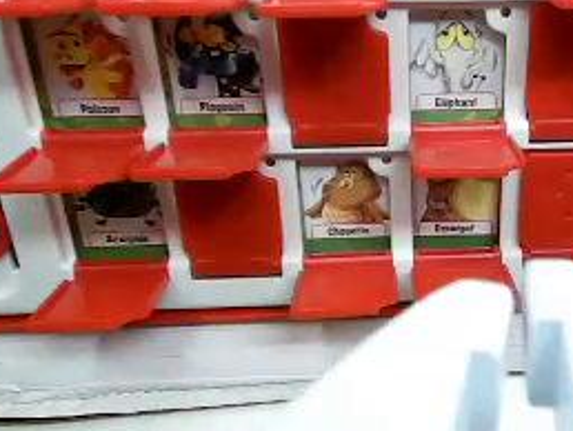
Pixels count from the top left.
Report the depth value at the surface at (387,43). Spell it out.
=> Twenty centimetres
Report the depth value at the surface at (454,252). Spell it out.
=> Twenty-three centimetres
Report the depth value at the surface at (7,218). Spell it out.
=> Twenty-four centimetres
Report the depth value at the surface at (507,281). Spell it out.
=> Twenty-one centimetres
